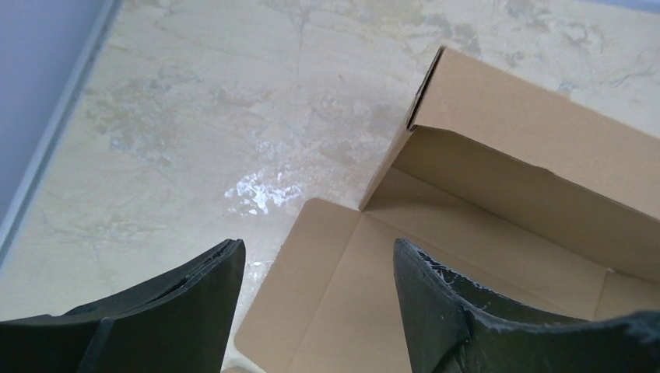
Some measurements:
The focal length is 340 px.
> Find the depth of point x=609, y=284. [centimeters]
34.2
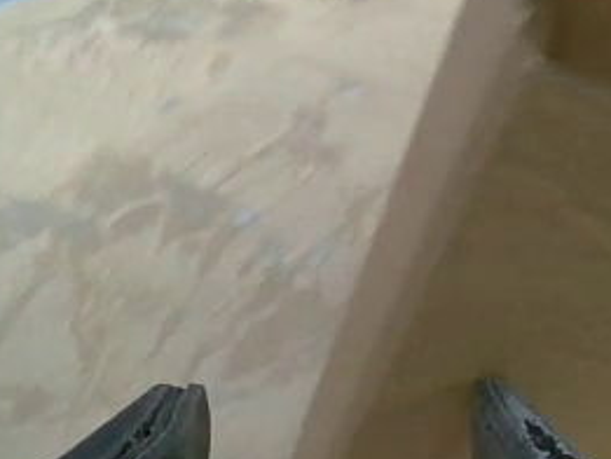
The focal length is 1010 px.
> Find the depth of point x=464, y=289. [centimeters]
12.9
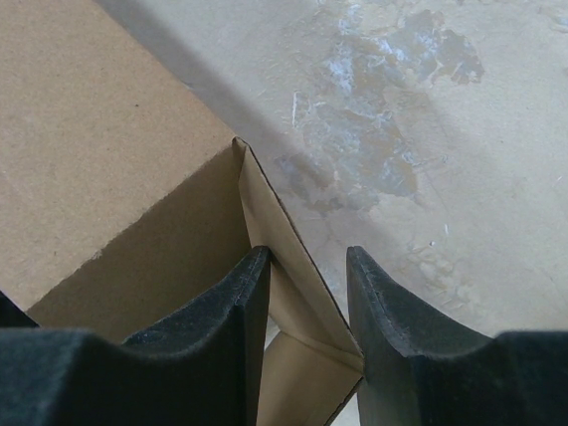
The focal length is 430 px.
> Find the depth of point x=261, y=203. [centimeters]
13.5
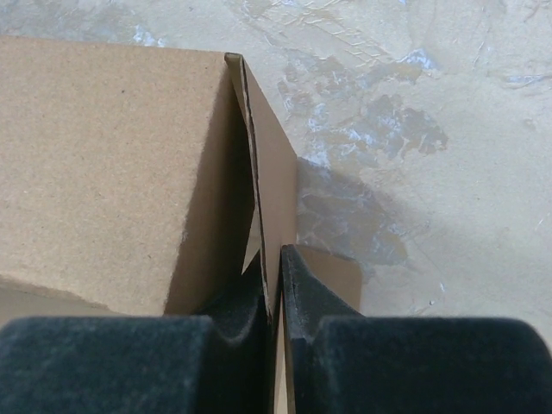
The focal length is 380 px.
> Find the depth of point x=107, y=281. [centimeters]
7.8
